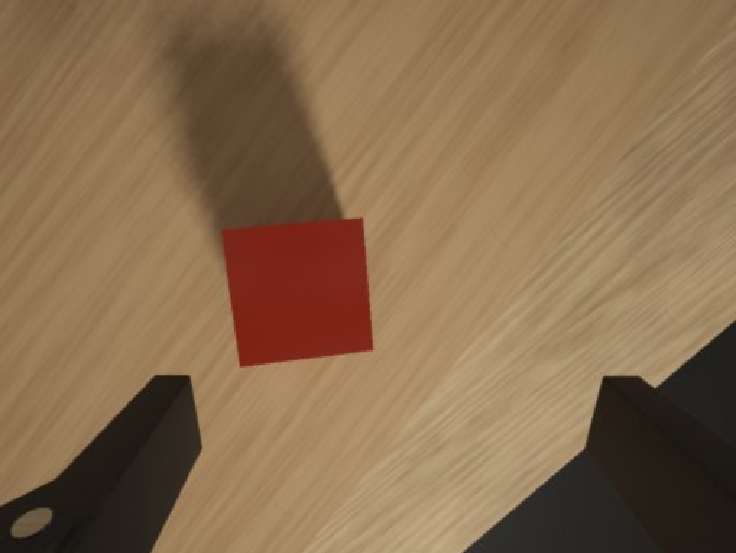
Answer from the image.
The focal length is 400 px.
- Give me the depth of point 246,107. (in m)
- I'd say 0.161 meters.
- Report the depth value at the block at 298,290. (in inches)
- About 5.0 inches from the camera.
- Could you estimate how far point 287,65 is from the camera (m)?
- Looks like 0.162 meters.
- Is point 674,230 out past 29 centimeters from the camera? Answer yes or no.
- No
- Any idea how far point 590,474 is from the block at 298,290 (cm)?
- Roughly 146.8 centimeters.
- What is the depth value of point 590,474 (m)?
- It's 1.255 meters away.
